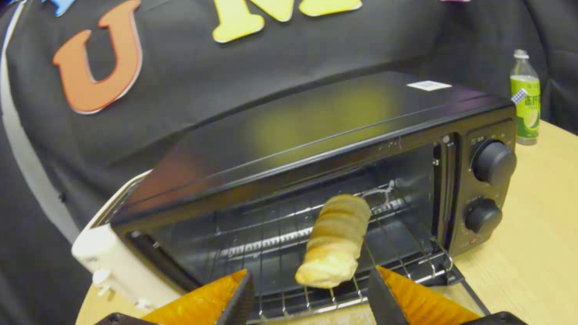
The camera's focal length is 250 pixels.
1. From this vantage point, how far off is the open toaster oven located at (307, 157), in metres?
0.131 metres
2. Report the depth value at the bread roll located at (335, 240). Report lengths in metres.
0.178 metres
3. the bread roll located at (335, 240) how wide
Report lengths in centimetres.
4.1 centimetres
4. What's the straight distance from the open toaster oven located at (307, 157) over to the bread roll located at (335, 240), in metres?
0.083 metres
